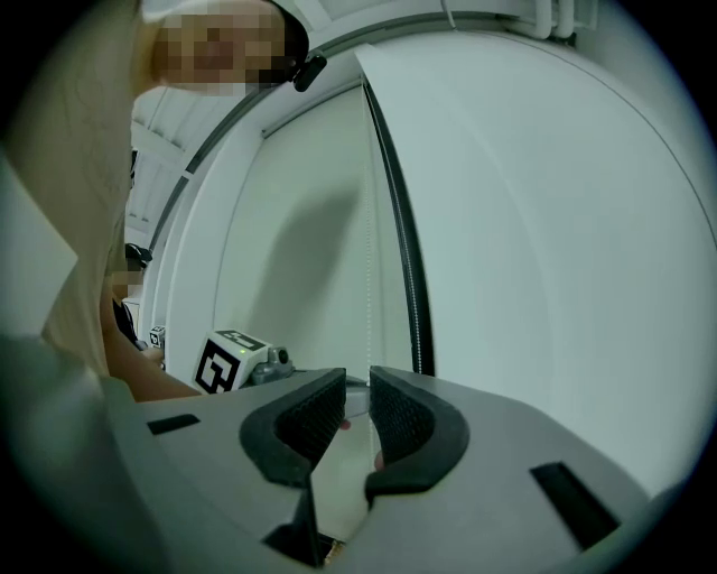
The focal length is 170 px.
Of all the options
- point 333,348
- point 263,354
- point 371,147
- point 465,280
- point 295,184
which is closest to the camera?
point 263,354

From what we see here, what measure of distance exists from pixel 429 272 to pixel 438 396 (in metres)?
0.277

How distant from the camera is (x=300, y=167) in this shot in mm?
572

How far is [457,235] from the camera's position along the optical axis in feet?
0.985

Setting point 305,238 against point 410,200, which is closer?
point 410,200

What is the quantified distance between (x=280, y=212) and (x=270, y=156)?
1.776ft

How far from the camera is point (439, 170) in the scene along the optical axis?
34.5cm

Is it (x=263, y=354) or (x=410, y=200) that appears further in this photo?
(x=410, y=200)

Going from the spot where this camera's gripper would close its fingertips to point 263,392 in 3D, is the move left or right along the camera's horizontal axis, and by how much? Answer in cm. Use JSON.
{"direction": "left", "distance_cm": 3.8}

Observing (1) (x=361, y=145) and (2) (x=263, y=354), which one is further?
(1) (x=361, y=145)

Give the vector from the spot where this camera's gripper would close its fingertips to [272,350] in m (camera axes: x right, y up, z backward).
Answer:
(-0.091, -0.025, -0.074)

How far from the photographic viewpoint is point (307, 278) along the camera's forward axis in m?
0.415

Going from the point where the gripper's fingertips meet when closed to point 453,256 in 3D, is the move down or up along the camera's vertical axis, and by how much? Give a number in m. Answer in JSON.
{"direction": "up", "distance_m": 0.106}

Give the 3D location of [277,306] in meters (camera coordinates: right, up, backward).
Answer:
(-0.214, -0.062, -0.436)

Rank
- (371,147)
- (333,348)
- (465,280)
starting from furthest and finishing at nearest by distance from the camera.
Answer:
(371,147) → (333,348) → (465,280)

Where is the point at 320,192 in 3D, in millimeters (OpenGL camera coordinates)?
(-107, 283, -479)

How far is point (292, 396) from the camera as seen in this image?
0.071 meters

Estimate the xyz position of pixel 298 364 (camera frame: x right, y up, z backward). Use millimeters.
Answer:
(-135, -191, -366)

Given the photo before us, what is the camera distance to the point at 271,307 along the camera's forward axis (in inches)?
17.48

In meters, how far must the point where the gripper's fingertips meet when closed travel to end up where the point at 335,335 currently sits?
0.252

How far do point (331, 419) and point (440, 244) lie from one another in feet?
1.087

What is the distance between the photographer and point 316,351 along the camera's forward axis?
14.08 inches

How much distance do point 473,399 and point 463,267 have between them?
28.6 cm

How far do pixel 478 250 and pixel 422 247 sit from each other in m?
0.110

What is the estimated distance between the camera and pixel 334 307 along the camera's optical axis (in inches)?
14.40

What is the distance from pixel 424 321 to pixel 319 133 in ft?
2.804

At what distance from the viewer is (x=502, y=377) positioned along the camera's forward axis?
210mm
